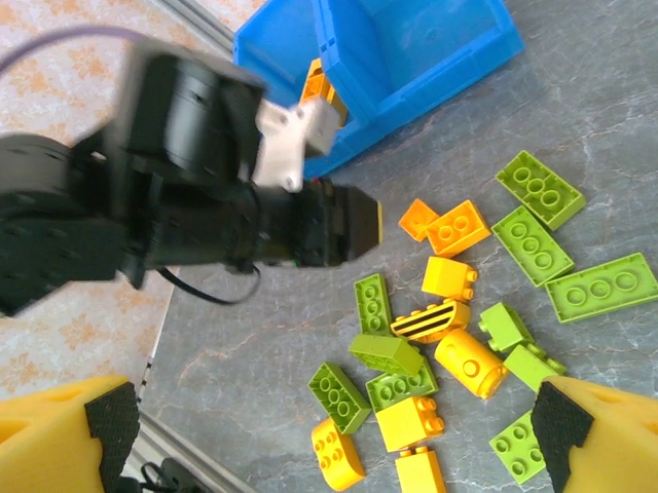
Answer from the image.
**Estimate the lime green lego at (553,200)'s real width, not how big it looks in the image.
A) 2 centimetres B) 3 centimetres**
B)

**How far does the lime green lego at (553,200) extend at its longest?
A) 18 centimetres B) 11 centimetres C) 30 centimetres D) 7 centimetres**
D)

**What is the maximum extent of the lime green brick at (389,354)?
A) 33 centimetres B) 3 centimetres C) 7 centimetres D) 15 centimetres**
C)

